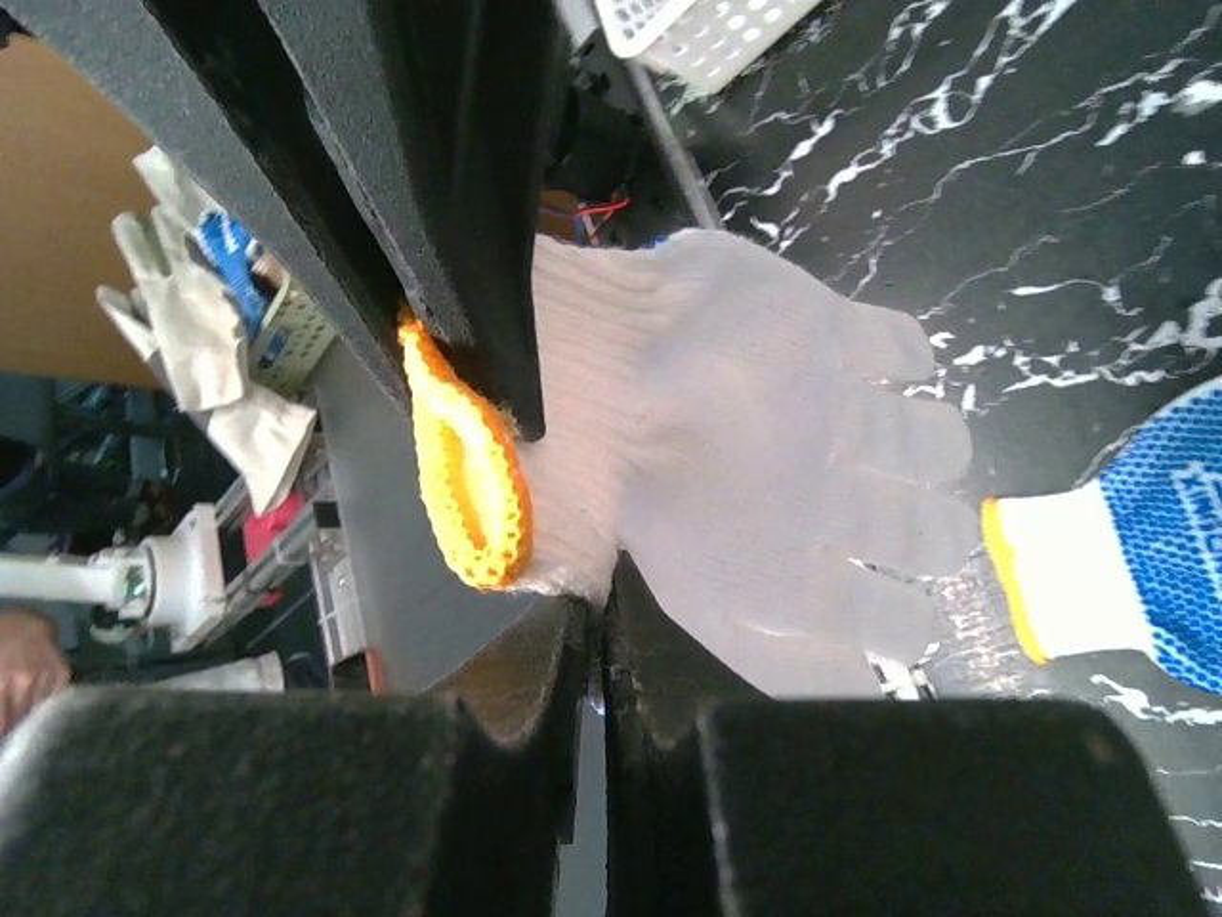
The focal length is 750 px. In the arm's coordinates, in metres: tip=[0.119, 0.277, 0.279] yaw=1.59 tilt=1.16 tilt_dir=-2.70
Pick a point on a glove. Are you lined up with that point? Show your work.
Glove: pixel (1104, 564)
Where the gripper would land, going straight down: (996, 562)
Gap right in the picture ≈ 0.042 m
Gap up in the picture ≈ -0.001 m
Picture right, in the arm's axes = (cos(yaw), sin(yaw)) = (cos(1.59), sin(1.59)) = (-0.019, 1.000)
Picture up, in the arm's axes = (-sin(yaw), cos(yaw)) = (-1.000, -0.019)
Move = gap right × picture right + gap up × picture up = 0.042 × (-0.019, 1.000) + (-0.001) × (-1.000, -0.019) = (0.000, 0.042) m
New position = tip + move = (0.119, 0.277) + (0.000, 0.042) = (0.119, 0.319) m
Distance to move = √(0.000² + 0.042²) = 0.042 m
Lined up (within 0.02 m)? 0.042 ≥ 0.02, so no
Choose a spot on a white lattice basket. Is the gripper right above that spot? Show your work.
White lattice basket: pixel (701, 42)
Where the gripper would land, going straight down: (996, 562)
Gap right in the picture ≈ -0.122 m
Gap up in the picture ≈ 0.285 m
Picture right, in the arm's axes = (cos(yaw), sin(yaw)) = (cos(1.59), sin(1.59)) = (-0.019, 1.000)
Picture up, in the arm's axes = (-sin(yaw), cos(yaw)) = (-1.000, -0.019)
Move = gap right × picture right + gap up × picture up = -0.122 × (-0.019, 1.000) + 0.285 × (-1.000, -0.019) = (-0.283, -0.127) m
New position = tip + move = (0.119, 0.277) + (-0.283, -0.127) = (-0.164, 0.150) m
Distance to move = √((-0.283)² + (-0.127)²) = 0.310 m
Lined up (within 0.02 m)? 0.310 ≥ 0.02, so no
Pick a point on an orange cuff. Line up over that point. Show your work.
Orange cuff: pixel (472, 486)
Where the gripper would land, going straight down: (996, 562)
Gap right in the picture ≈ 0.019 m (measured in the arm's xy plane; from this camera angle, the point appears left of the landing spot)
Gap up in the picture ≈ 0.012 m
Picture right, in the arm's axes = (cos(yaw), sin(yaw)) = (cos(1.59), sin(1.59)) = (-0.019, 1.000)
Picture up, in the arm's axes = (-sin(yaw), cos(yaw)) = (-1.000, -0.019)
Move = gap right × picture right + gap up × picture up = 0.019 × (-0.019, 1.000) + 0.012 × (-1.000, -0.019) = (-0.012, 0.019) m
New position = tip + move = (0.119, 0.277) + (-0.012, 0.019) = (0.107, 0.296) m
Distance to move = √((-0.012)² + 0.019²) = 0.022 m
Already lined up (within 0.02 m)? 0.022 ≥ 0.02, so no
